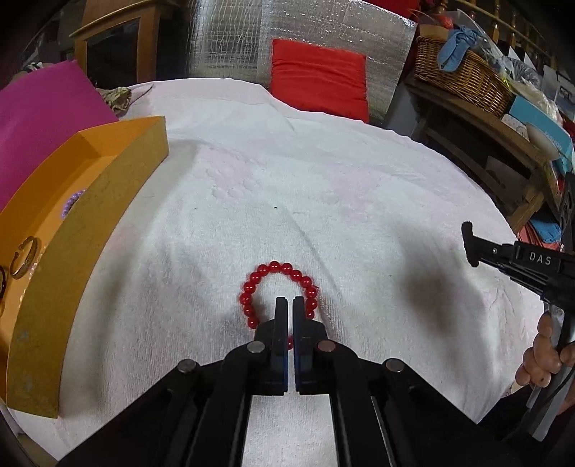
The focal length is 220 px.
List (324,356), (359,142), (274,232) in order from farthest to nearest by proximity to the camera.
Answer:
1. (359,142)
2. (274,232)
3. (324,356)

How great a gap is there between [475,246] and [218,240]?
0.241 meters

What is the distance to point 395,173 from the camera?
33.7 centimetres

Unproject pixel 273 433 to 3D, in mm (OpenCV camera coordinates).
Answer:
(-9, 115, 100)

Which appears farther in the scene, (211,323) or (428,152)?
(428,152)

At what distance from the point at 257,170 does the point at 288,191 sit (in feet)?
0.179

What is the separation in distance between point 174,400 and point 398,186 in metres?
0.353

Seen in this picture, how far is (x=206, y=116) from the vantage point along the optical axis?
0.423 meters

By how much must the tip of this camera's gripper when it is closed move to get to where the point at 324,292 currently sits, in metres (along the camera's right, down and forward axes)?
(0.029, 0.002, 0.040)

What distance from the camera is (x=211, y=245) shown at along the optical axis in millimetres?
182

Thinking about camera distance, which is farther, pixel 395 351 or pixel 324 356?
pixel 395 351

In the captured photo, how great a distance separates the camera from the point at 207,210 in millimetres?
210

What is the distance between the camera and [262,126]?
1.313ft

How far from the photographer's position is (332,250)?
0.204 metres

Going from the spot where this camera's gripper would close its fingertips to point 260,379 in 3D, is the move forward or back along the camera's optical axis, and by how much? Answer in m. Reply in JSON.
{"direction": "back", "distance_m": 0.063}

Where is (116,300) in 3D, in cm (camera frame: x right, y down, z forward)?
(-13.4, 4.2, 13.2)

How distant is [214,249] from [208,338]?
0.077 m

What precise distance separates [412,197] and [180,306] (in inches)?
12.94

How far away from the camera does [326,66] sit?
25.37 inches

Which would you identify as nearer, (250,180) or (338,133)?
(250,180)

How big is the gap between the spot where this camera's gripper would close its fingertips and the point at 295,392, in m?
0.060

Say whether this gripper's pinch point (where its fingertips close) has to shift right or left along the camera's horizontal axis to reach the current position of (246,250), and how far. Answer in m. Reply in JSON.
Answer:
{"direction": "left", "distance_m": 0.035}

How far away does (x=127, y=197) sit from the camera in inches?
7.56

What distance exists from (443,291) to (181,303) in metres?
0.244

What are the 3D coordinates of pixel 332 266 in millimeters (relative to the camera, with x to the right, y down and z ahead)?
(39, 18, 190)

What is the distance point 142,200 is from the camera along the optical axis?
204 millimetres

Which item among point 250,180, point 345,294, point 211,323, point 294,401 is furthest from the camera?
point 250,180
